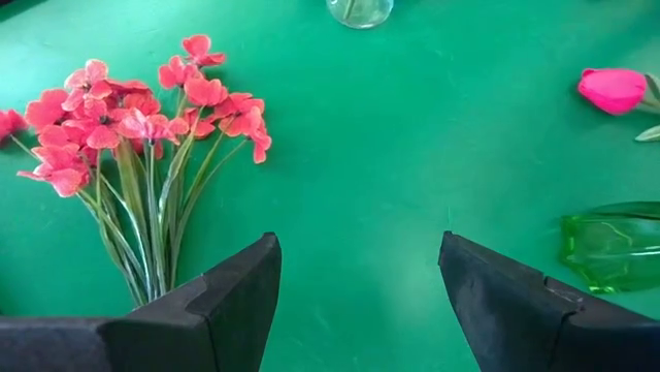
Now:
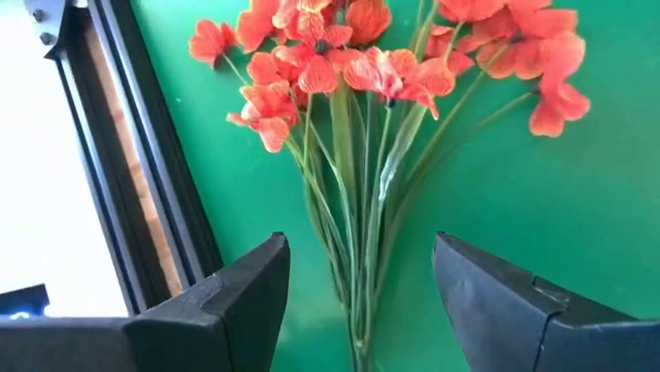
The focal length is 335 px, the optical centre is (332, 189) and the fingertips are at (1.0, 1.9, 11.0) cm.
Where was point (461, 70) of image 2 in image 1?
[208, 132]
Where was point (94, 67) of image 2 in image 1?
out of view
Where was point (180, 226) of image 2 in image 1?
out of view
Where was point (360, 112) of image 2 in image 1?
[142, 164]
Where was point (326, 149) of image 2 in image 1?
[116, 192]
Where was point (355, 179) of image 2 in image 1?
[143, 209]
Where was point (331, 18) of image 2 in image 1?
[112, 105]
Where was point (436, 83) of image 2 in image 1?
[178, 127]
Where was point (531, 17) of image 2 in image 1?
[243, 102]
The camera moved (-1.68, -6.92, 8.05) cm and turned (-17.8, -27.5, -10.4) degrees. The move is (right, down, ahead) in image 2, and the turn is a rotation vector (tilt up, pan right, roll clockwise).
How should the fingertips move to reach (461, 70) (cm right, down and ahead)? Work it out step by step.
Match in image 1: (208, 132)
Lens distortion: small
With the camera's turn undone = (208, 132) rotated by (17.8, 27.5, 10.4) degrees = (394, 11)
Parallax in x = 394 - 461 = -67 px
Pixels from centre = 394 - 332 = 62 px
Depth = (focal length * move right - pixels from centre * move ahead) / parallax = (335 * (-1.68) - 62 * 8.05) / (-67) = (-562.8 - 499.1) / (-67) = -1061.9 / (-67) = 15.8 cm
Right of the camera = (x - centre x) * depth / focal length = (461 - 332) * 15.8 / 335 = 6.1 cm
Down from the camera = (y - centre y) * depth / focal length = (70 - 189) * 15.8 / 335 = -5.6 cm
Offset = (right, down, depth) - fingertips = (6.1, -5.6, 15.8) - (1.0, 1.9, 11.0) = (5.1, -7.5, 4.8) cm
If I closed now, would that point be between the fingertips? no
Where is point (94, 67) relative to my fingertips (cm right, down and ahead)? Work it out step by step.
Match in image 1: out of view, so can't triangulate
Depth ~ 24.7 cm
Right of the camera ~ -17.8 cm
Down from the camera ~ -9.1 cm
Offset = (right, down, depth) - fingertips = (-17.8, -9.1, 24.7) - (1.0, 1.9, 11.0) = (-18.8, -11.0, 13.7) cm
If I closed now, would that point be between the fingertips? no
